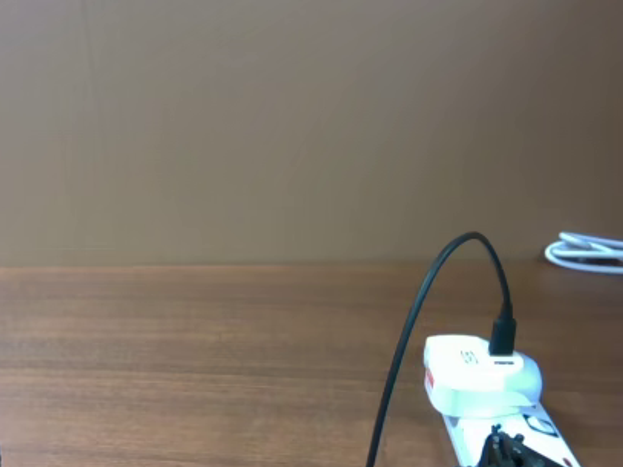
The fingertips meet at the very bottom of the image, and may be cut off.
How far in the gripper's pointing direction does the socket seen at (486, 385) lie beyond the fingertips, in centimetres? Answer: Looks like 18.9 centimetres.
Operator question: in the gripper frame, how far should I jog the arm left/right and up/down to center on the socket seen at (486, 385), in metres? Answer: Move the gripper 0.158 metres right and 0.126 metres down.
